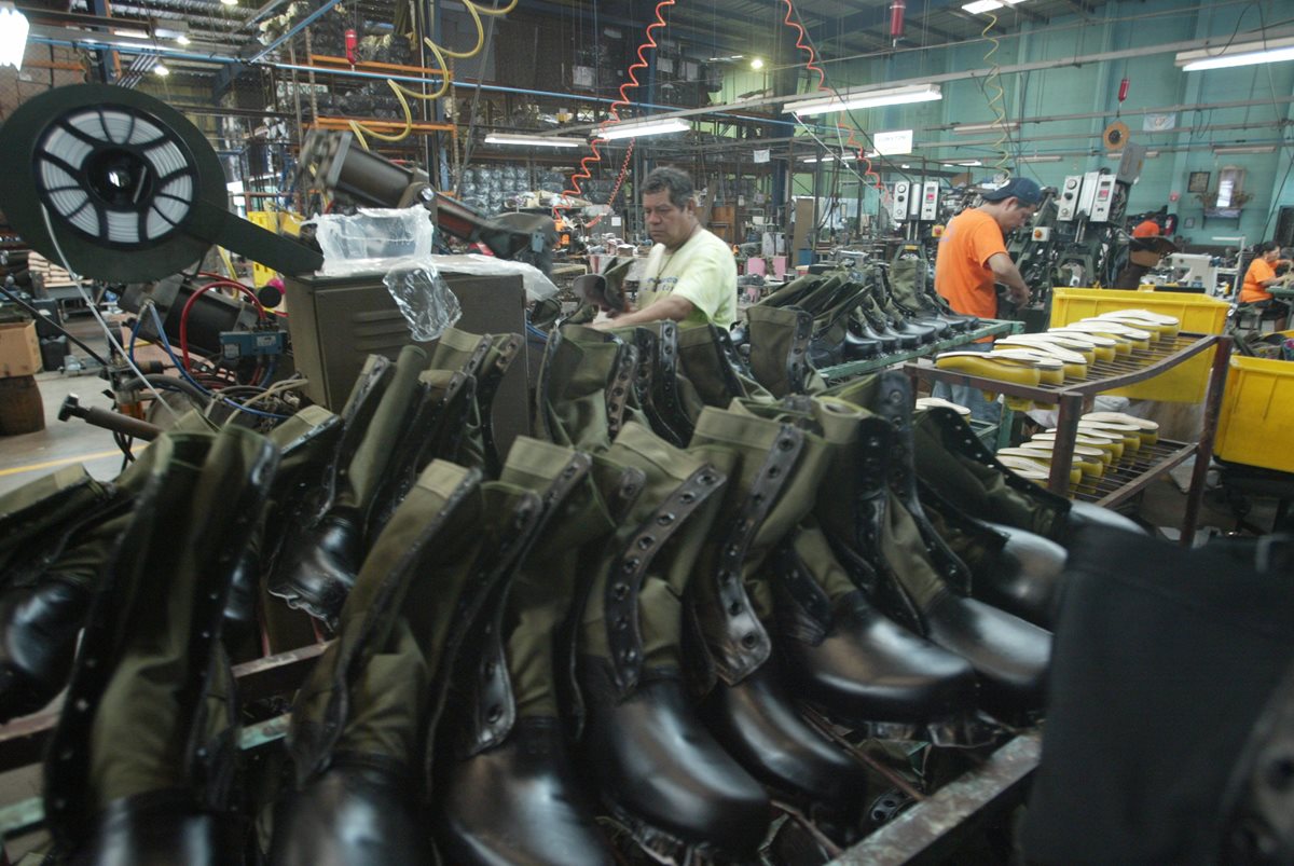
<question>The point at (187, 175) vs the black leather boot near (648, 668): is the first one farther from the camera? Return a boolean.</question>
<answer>true</answer>
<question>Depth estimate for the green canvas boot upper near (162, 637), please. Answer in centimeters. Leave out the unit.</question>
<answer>52.5</answer>
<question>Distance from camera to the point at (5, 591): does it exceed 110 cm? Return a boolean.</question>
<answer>false</answer>
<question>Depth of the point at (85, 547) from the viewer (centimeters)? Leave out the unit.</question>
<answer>64.6</answer>
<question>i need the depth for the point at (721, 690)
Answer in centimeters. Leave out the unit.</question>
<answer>61.7</answer>
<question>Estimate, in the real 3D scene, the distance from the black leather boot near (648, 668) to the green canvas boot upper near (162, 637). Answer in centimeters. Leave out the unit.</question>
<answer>29.9</answer>
